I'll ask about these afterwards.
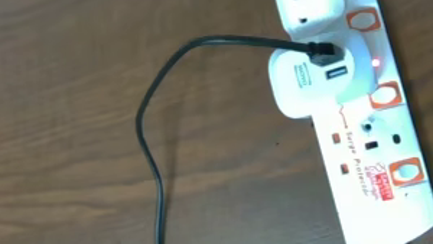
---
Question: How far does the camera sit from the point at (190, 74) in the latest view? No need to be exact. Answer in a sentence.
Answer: The range from the camera to the point at (190, 74) in the latest view is 40 centimetres.

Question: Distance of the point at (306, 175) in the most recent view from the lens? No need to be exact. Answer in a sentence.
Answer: Relative to the camera, the point at (306, 175) in the most recent view sits at a depth of 36 centimetres.

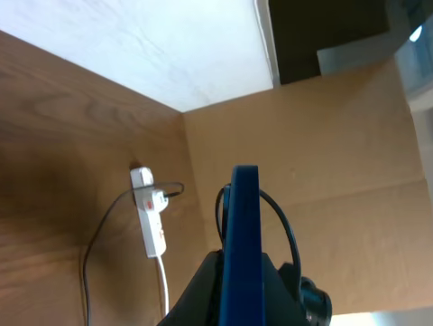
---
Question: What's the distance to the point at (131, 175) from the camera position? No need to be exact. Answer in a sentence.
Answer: The point at (131, 175) appears at a camera distance of 69 centimetres.

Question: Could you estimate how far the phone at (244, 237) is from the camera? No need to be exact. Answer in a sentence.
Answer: From the lens, the phone at (244, 237) is about 8 centimetres away.

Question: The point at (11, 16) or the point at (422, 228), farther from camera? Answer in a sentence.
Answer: Given the point at (11, 16) and the point at (422, 228), the farther one from the lens is the point at (422, 228).

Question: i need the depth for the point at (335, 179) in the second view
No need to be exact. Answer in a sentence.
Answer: The z-distance from the camera to the point at (335, 179) in the second view is 96 centimetres.

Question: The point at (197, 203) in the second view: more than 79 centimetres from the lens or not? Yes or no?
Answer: Yes.

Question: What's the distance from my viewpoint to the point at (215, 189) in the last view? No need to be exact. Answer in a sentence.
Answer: The image puts the point at (215, 189) in the last view at a depth of 109 centimetres.

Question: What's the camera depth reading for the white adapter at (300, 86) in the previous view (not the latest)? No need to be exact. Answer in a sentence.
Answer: The white adapter at (300, 86) in the previous view (not the latest) appears at a camera distance of 30 centimetres.

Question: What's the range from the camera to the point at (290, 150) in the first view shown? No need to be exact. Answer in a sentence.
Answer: Measured from the camera, the point at (290, 150) in the first view shown is 36 centimetres away.

